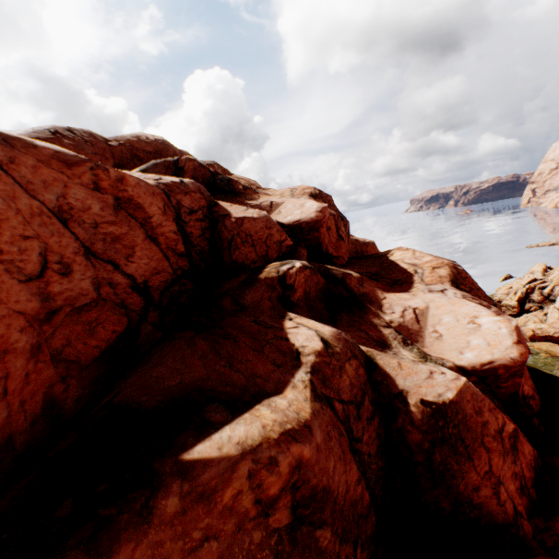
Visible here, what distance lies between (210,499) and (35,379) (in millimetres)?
7305

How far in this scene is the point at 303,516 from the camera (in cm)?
769

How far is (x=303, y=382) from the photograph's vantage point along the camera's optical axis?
10682 millimetres

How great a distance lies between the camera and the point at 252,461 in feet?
23.0

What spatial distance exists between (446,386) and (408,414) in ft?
7.27

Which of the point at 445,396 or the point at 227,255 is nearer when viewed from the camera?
the point at 445,396

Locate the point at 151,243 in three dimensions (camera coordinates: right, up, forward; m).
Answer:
(-7.31, 2.04, 17.05)

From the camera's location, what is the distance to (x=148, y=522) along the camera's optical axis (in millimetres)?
5396

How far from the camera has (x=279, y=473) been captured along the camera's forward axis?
7.34 metres

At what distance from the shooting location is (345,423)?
35.9 feet

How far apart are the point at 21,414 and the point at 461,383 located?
52.6 feet

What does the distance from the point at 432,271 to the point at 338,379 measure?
47.9ft

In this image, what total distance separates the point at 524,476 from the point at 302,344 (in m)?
12.0

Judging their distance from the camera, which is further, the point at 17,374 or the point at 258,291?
the point at 258,291

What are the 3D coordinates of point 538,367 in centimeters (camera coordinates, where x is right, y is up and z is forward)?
(2533, -861, 2849)

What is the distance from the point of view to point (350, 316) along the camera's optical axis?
17.7m

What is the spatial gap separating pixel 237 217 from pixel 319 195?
13314 mm

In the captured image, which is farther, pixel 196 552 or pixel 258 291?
pixel 258 291

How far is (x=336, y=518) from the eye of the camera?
28.1ft

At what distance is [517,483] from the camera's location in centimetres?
1293

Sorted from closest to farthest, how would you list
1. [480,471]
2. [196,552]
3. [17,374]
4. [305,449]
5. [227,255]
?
[196,552]
[305,449]
[17,374]
[480,471]
[227,255]

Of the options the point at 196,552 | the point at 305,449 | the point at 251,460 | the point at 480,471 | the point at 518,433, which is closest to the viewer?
the point at 196,552

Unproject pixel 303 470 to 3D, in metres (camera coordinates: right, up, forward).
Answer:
(0.62, -4.97, 7.69)
